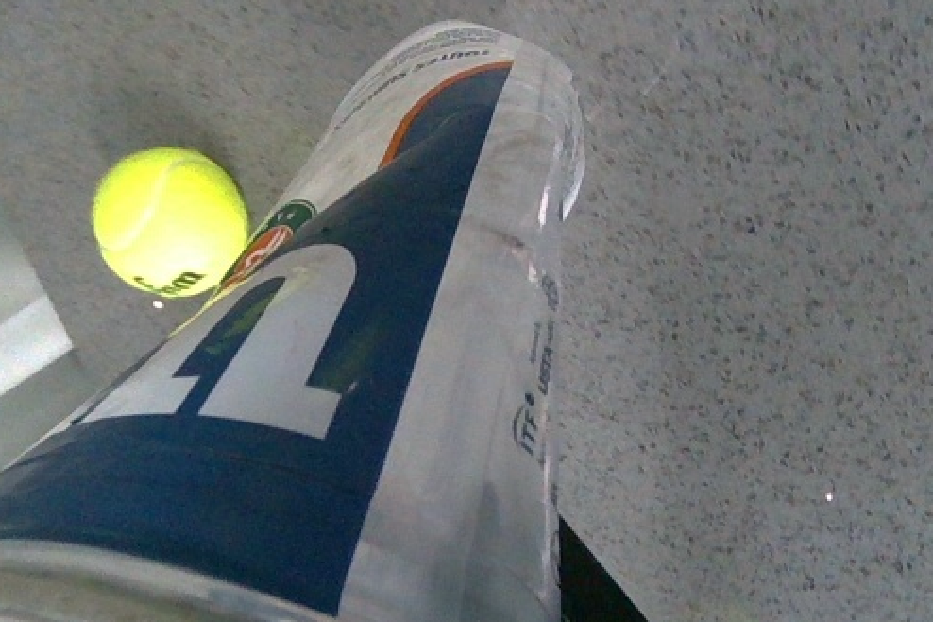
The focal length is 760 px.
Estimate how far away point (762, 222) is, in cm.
26.8
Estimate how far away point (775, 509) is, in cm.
32.4
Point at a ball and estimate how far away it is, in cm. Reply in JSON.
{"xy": [169, 210], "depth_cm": 31.8}
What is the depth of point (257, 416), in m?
0.069
